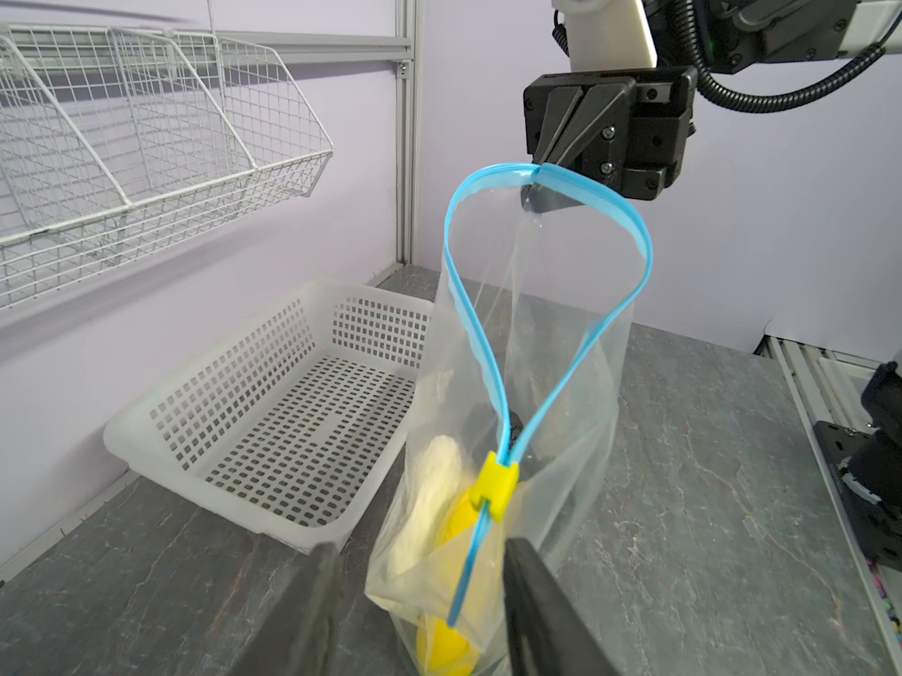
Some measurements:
Input: Tell me how far the end effector's fingertips are from the white basket at x=270, y=433.
Output: ~44.6 cm
